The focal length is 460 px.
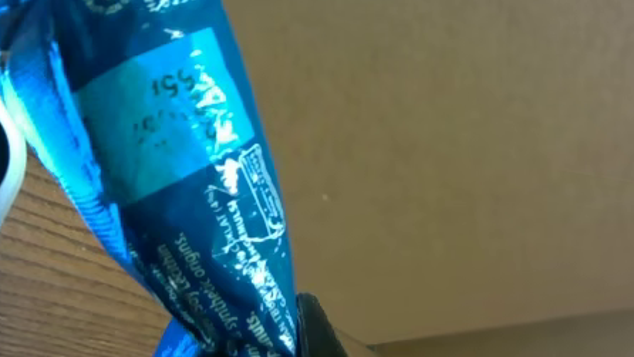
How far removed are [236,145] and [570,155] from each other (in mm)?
309

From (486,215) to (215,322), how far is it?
34.2 centimetres

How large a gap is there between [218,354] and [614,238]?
454mm

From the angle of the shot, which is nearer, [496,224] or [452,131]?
[452,131]

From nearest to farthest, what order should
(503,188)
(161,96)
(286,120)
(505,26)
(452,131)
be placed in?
1. (161,96)
2. (505,26)
3. (286,120)
4. (452,131)
5. (503,188)

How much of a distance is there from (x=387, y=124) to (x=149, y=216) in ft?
0.738

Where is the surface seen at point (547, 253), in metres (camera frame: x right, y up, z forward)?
(0.209, -0.068, 0.449)

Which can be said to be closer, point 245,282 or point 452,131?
point 245,282

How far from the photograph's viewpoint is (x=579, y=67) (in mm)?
247

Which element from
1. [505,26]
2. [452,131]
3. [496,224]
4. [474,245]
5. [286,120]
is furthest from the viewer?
[474,245]

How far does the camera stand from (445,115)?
0.272 m

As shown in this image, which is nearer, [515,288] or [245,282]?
[245,282]

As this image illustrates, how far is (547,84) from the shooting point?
0.255m

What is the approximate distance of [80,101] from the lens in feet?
0.185

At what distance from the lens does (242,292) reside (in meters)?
0.064

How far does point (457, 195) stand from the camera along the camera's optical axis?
0.346 m

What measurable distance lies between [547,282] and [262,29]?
437 mm

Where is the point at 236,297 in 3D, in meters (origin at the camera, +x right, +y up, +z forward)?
(-0.011, -0.016, 0.064)

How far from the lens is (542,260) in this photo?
460mm

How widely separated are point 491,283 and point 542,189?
0.582 ft

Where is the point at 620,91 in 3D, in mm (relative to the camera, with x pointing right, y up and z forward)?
(165, 48, 266)

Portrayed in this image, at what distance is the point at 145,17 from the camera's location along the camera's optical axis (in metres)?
0.056

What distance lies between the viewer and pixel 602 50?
23.7cm
